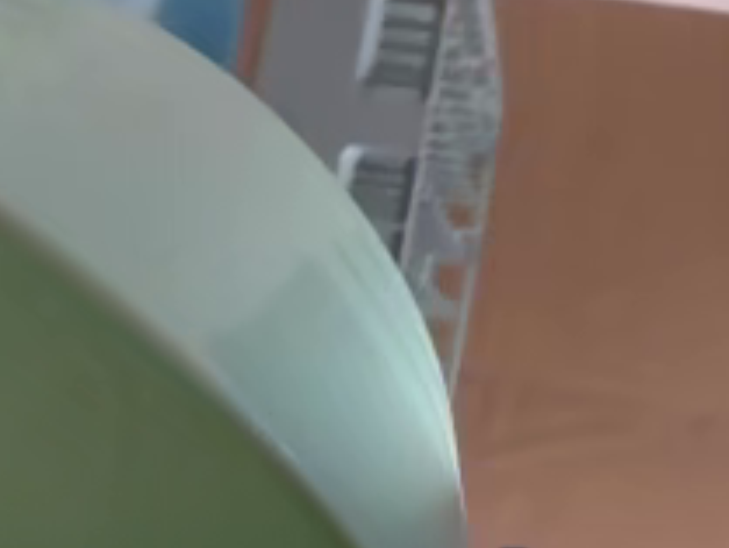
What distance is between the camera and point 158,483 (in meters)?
0.136

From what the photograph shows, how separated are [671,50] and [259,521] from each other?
1.092m

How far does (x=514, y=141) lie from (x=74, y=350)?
106.1 centimetres

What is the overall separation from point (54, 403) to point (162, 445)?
0.044 ft

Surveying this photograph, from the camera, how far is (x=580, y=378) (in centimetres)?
113.9

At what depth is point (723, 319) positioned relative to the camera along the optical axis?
1115 mm

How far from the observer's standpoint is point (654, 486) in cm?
111.9

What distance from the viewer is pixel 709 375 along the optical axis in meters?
1.115

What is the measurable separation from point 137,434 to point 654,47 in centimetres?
109.0

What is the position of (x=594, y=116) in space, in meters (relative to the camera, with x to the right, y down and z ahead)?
(0.238, -0.162, 1.150)

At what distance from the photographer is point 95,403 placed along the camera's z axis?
134 mm

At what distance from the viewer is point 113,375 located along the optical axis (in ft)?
0.431

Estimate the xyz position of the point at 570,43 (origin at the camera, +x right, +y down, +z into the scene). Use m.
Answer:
(0.215, -0.240, 1.159)

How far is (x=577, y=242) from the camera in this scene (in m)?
1.147

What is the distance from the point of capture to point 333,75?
61.8cm

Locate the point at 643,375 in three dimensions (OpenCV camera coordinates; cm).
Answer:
(28.0, 10.1, 112.7)

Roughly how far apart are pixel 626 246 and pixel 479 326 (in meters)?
0.170
